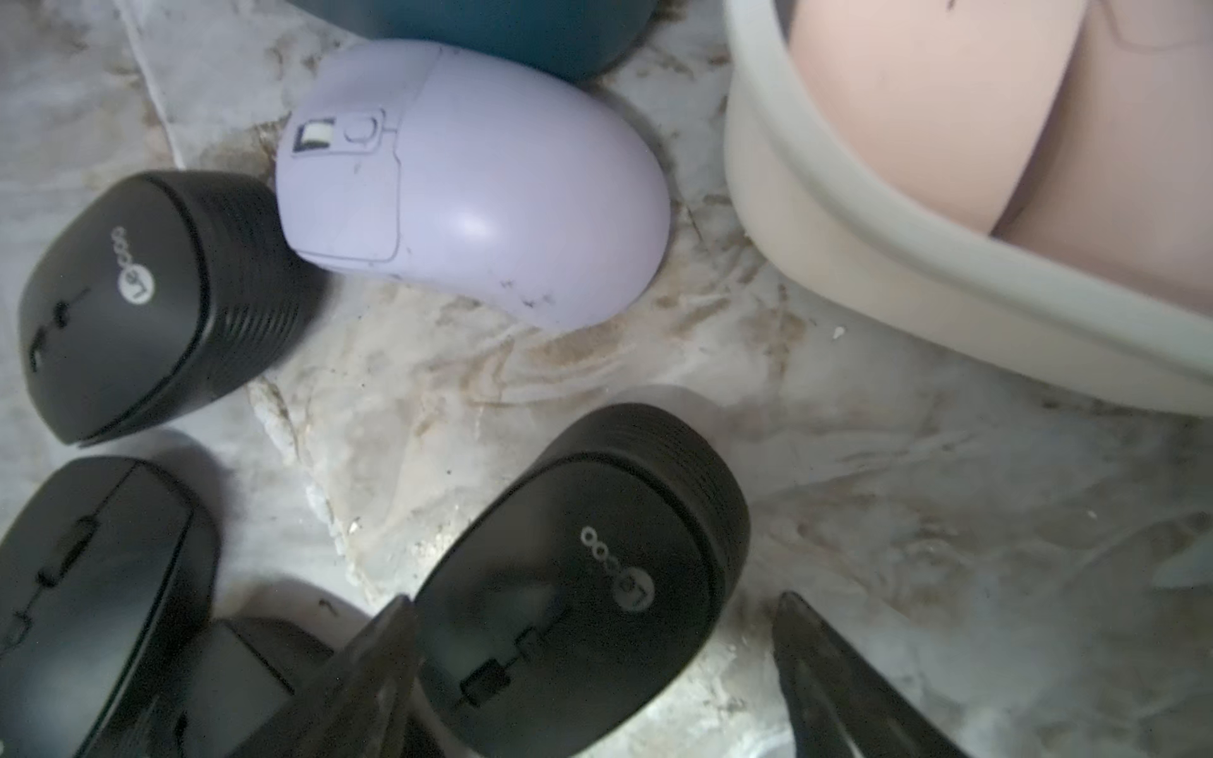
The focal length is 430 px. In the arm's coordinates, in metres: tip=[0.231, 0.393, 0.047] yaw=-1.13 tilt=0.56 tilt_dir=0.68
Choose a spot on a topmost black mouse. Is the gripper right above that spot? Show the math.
Topmost black mouse: pixel (170, 293)
Where the gripper would land: (602, 608)
Error right in the picture ~ -0.111 m
Error up in the picture ~ 0.071 m
Picture right, in the arm's axes = (cos(yaw), sin(yaw)) = (cos(-1.13), sin(-1.13)) = (0.427, -0.904)
Picture up, in the arm's axes = (-sin(yaw), cos(yaw)) = (0.904, 0.427)
Move = error right * picture right + error up * picture up = -0.111 * (0.427, -0.904) + 0.071 * (0.904, 0.427) = (0.017, 0.131) m
Target = tip + move = (0.231, 0.393) + (0.017, 0.131) = (0.248, 0.524) m
Length of the move = sqrt(0.017**2 + 0.131**2) = 0.132 m
Lined up (within 0.02 m)? 0.132 >= 0.02, so no
